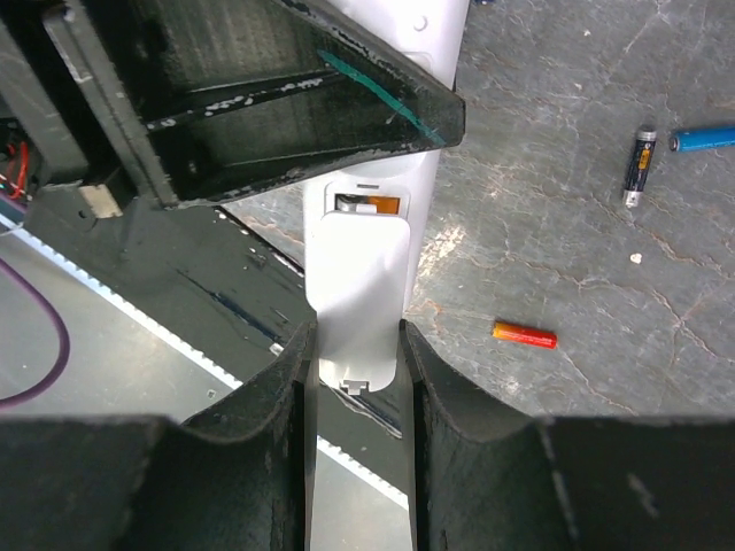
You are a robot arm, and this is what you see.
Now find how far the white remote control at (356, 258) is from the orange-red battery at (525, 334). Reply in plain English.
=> From the orange-red battery at (525, 334) to the white remote control at (356, 258) it is 0.209 m.
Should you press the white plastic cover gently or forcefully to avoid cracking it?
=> Gently
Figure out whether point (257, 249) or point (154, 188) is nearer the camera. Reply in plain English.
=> Between point (154, 188) and point (257, 249), the one that comes first in depth is point (154, 188).
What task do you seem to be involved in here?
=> It looks like the battery compartment of a white handheld device is being opened or closed.
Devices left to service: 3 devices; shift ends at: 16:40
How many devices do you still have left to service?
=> There are 3 devices left to service.
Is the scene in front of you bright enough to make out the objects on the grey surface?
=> Yes, the scene is well lit and the objects on the surface are easy to see.
